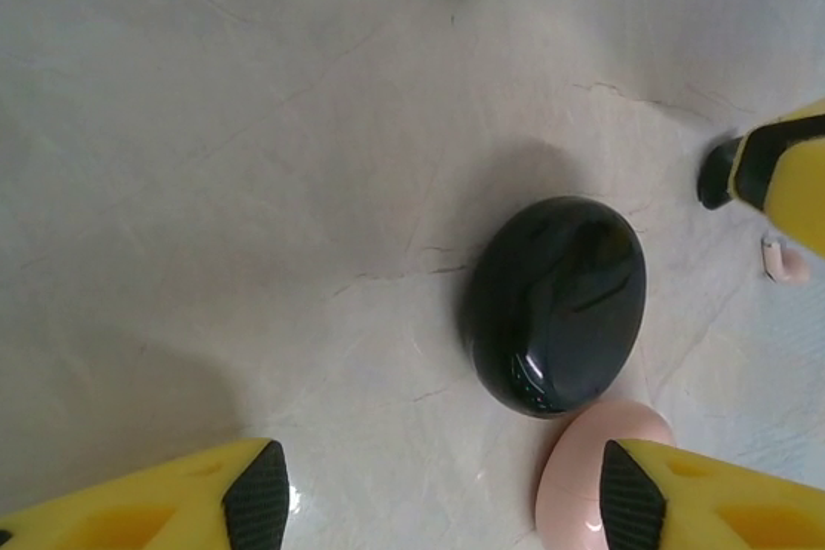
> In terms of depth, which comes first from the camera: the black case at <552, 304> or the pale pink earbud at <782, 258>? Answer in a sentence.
The black case sits closer.
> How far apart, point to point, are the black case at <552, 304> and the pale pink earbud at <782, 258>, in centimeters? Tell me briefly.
Best guess: 17.7 centimetres.
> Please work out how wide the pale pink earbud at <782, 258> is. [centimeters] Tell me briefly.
Just about 1.6 centimetres.
